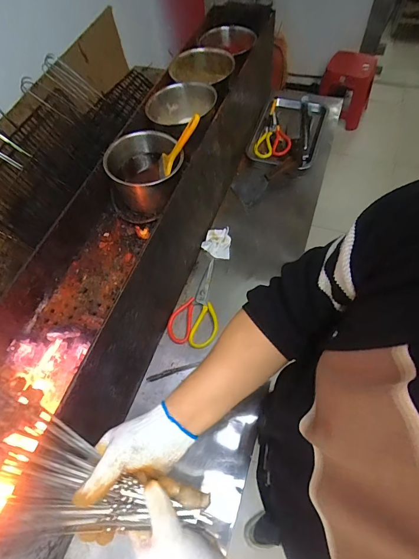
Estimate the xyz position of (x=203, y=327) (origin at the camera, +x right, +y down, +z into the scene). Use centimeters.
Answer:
(-1.2, 10.6, 76.1)

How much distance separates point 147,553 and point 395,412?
319 mm

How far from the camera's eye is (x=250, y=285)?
32.27 inches

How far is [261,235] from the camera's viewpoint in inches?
35.39

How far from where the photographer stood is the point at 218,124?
0.77 metres

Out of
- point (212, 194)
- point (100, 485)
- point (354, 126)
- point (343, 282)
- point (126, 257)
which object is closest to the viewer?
point (343, 282)

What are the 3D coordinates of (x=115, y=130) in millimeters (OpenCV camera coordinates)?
(-279, -441, 1010)

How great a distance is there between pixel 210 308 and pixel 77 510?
469 mm

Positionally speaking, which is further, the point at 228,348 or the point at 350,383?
the point at 228,348

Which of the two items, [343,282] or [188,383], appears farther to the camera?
[188,383]

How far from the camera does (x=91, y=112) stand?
0.97 m

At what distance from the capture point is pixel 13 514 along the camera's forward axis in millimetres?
391

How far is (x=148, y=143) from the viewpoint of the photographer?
28.66 inches

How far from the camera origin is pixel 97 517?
15.51 inches

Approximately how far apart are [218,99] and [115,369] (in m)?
0.66

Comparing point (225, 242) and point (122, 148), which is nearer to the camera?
point (122, 148)

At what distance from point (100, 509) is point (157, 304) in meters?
0.36

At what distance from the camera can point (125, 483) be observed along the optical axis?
416mm

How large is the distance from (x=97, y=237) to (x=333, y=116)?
81.6 cm

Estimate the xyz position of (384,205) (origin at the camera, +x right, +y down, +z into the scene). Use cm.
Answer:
(15.6, -6.5, 30.4)

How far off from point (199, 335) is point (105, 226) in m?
0.31

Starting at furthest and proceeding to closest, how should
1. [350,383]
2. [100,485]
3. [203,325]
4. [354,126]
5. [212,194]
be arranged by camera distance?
[354,126] > [212,194] > [203,325] > [100,485] > [350,383]

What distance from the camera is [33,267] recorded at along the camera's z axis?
596 mm
